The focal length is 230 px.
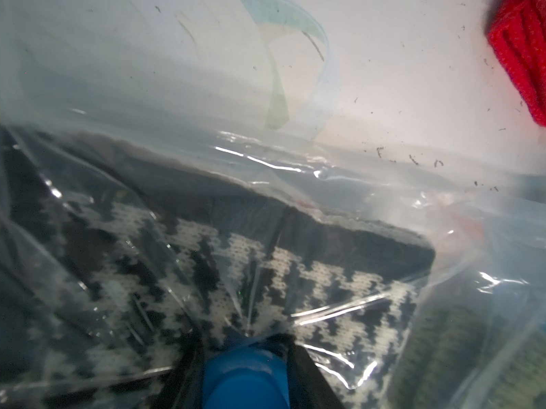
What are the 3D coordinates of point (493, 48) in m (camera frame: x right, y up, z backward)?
(0.164, 0.110, -0.198)

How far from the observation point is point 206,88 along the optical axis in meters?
0.109

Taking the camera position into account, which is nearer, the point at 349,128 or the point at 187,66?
the point at 187,66

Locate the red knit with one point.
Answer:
(542, 64)

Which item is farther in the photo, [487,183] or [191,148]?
[487,183]

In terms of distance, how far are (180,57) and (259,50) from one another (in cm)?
4.1

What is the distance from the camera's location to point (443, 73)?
17.7cm

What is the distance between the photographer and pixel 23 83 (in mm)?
80

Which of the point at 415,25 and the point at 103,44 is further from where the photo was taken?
the point at 415,25

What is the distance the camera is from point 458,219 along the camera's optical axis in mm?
188

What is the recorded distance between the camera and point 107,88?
92 mm

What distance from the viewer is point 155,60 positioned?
0.100 m

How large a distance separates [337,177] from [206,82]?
3.42 inches

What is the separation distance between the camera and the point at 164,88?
10.2 cm

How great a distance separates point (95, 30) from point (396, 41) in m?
0.168

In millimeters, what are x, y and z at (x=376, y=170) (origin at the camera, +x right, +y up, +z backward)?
(65, 19, -155)

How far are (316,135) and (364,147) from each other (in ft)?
0.115

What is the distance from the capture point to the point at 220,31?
11.1 centimetres
